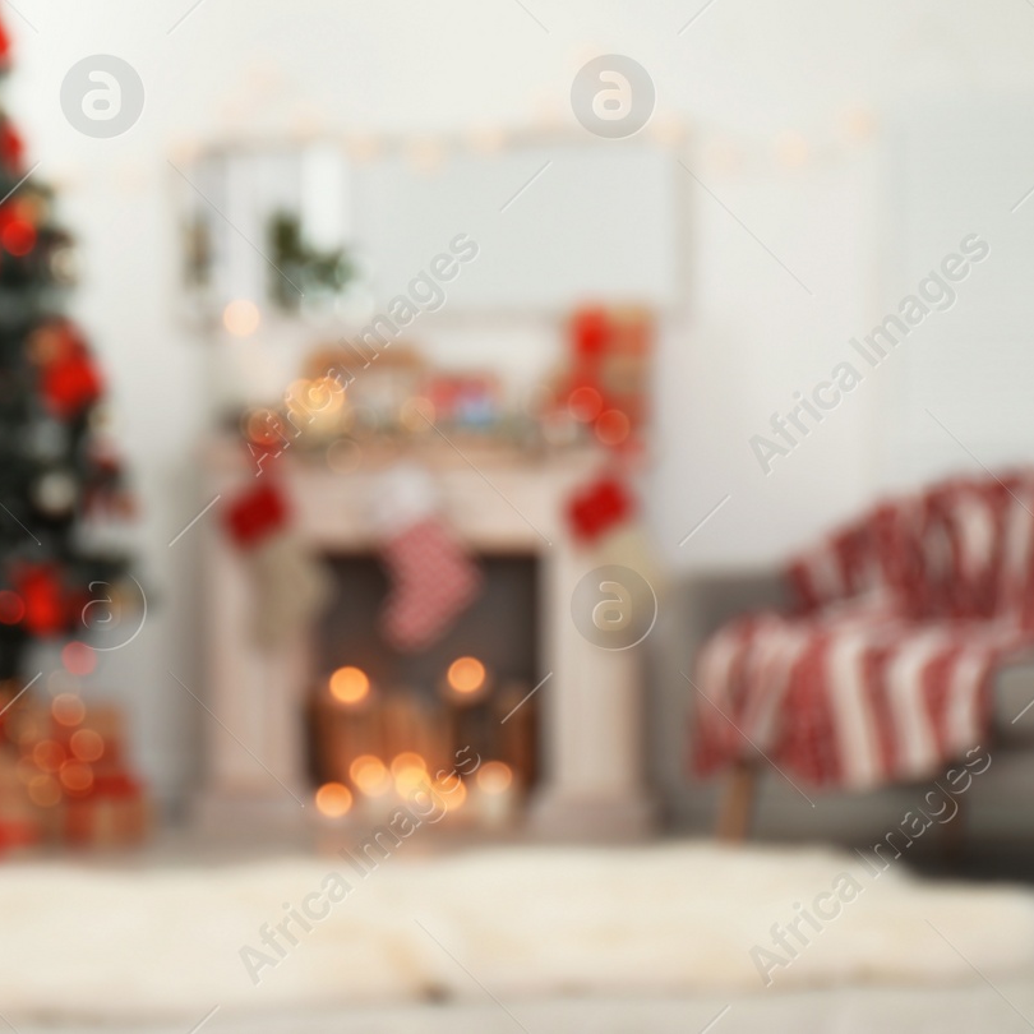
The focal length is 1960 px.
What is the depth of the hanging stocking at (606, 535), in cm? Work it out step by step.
Edge pixels: (613, 468), (657, 589)
True size ≈ 32.1 cm
Apparent size = √((657 - 613)² + (589 - 468)²) = 129 px
Depth = focal length × true size / apparent size = 1960 × 32.1 / 129 = 487.7 cm
